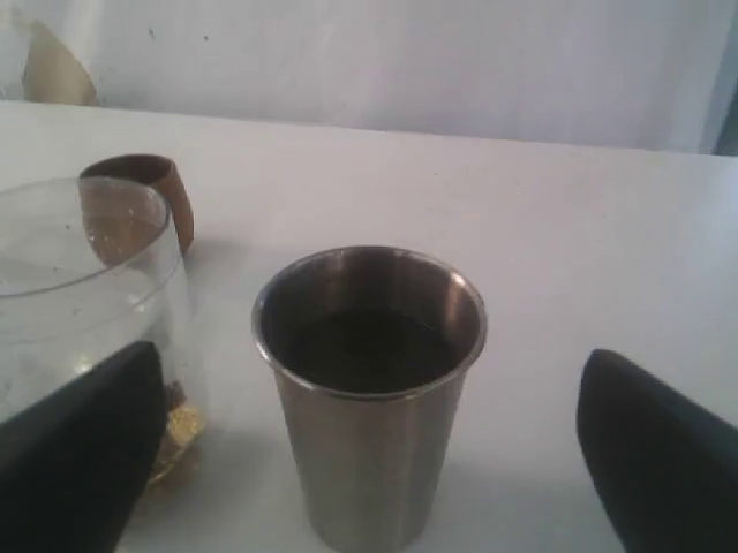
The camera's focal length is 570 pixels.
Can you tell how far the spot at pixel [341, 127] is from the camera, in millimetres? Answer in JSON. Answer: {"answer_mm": 734}
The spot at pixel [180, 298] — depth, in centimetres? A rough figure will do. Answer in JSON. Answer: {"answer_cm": 23}
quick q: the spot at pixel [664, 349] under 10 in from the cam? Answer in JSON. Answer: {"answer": false}
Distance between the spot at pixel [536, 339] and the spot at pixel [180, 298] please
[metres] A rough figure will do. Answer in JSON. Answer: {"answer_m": 0.24}
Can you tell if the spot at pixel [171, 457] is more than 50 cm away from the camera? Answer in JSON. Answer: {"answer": false}
